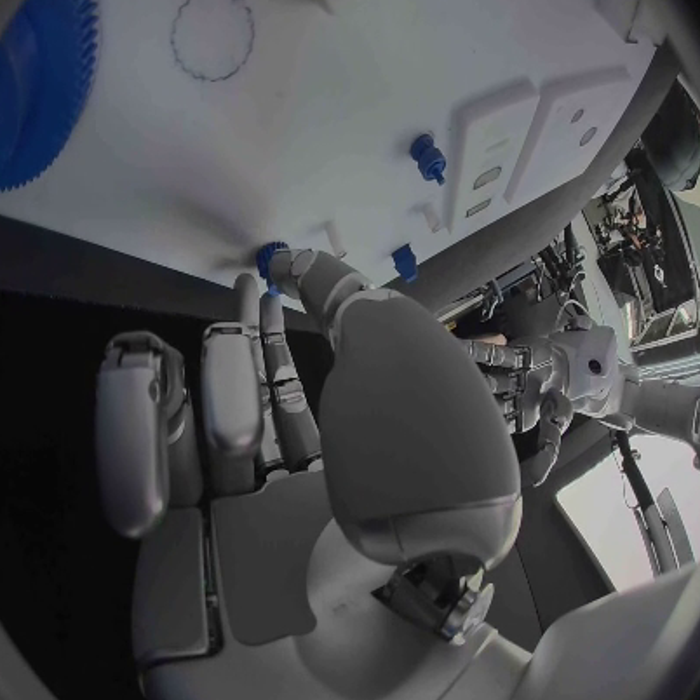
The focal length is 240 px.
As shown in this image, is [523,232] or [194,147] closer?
[194,147]

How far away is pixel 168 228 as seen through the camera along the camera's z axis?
7.9 centimetres

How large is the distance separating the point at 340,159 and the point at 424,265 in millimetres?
215

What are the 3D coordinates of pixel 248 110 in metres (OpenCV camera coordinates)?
(-0.033, -0.063, 0.056)

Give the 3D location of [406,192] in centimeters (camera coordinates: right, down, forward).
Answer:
(3.7, -7.9, 13.4)

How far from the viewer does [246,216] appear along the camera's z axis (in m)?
0.098

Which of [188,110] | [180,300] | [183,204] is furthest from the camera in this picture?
[180,300]

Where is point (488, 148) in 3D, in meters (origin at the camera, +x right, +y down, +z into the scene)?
(0.085, -0.093, 0.106)

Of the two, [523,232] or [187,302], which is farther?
[523,232]

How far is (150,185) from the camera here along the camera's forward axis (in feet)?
0.189

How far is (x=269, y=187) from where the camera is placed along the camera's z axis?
0.090m

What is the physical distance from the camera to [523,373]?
0.217 metres

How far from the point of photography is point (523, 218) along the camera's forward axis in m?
0.271

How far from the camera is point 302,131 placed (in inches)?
2.87

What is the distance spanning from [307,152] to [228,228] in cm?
4.9

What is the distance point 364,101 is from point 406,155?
42 mm

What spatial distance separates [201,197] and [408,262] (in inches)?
6.50

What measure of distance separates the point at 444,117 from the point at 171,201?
0.422 ft

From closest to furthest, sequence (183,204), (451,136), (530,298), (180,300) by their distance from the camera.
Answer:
(183,204)
(451,136)
(180,300)
(530,298)

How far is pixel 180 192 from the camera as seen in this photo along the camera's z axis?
0.223ft

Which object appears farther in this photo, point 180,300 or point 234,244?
point 180,300

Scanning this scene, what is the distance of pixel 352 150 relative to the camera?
0.091 m

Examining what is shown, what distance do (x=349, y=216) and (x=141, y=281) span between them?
0.127 m
